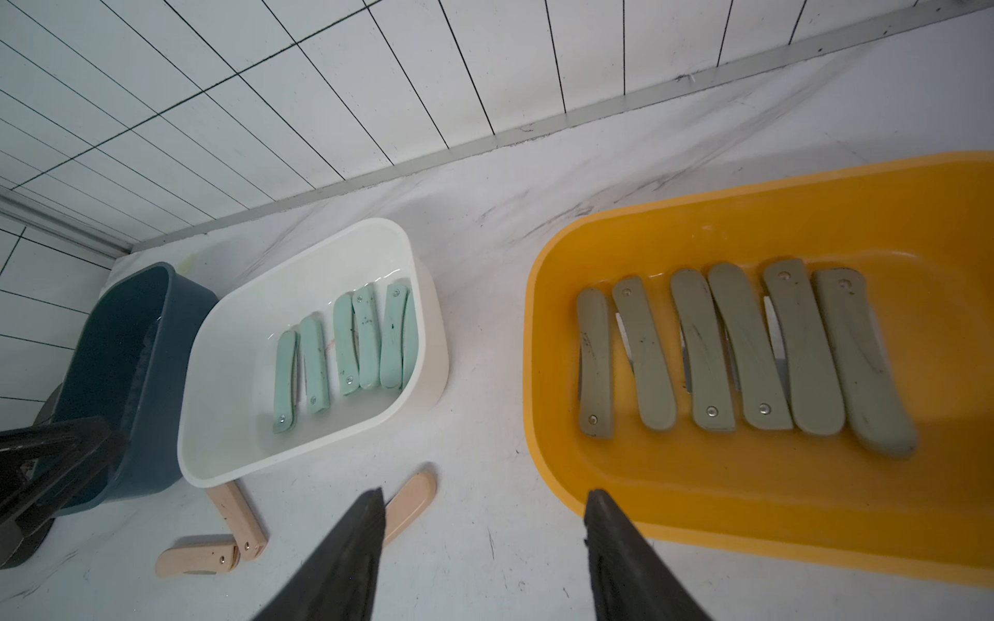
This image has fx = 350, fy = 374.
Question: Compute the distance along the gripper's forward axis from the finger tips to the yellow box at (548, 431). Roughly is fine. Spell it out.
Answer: Nine centimetres

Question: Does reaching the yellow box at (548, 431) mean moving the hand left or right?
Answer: Right

